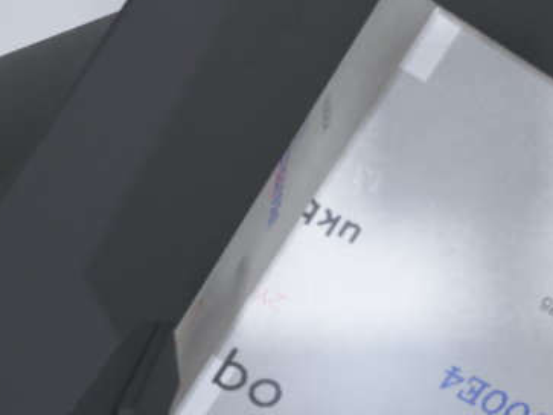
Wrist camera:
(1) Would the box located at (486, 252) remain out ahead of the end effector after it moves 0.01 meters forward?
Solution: yes
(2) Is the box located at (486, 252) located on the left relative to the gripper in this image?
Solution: no
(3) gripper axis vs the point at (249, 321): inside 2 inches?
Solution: yes
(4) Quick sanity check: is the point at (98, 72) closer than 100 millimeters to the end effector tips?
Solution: no
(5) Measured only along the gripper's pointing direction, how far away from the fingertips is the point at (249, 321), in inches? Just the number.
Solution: 0.9
